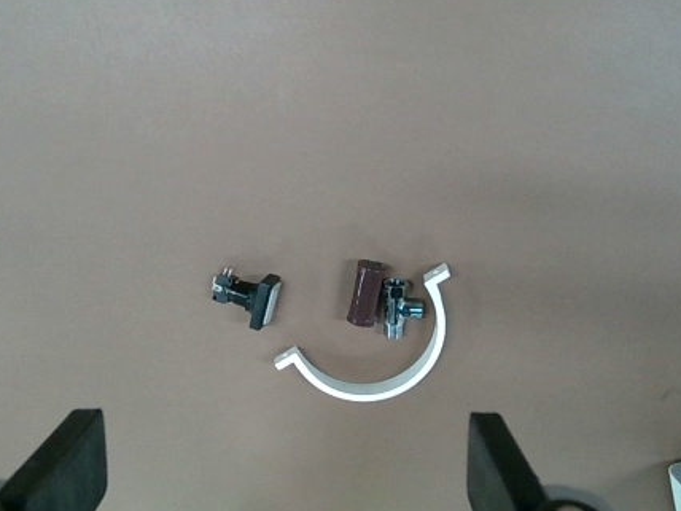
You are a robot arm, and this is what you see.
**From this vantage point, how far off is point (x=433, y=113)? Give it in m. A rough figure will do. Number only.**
0.58

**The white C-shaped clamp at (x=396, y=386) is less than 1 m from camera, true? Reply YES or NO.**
YES.

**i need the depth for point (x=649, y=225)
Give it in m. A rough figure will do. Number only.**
0.60

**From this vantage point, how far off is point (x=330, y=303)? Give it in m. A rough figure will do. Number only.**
0.63

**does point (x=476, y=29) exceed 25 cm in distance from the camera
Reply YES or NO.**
YES.

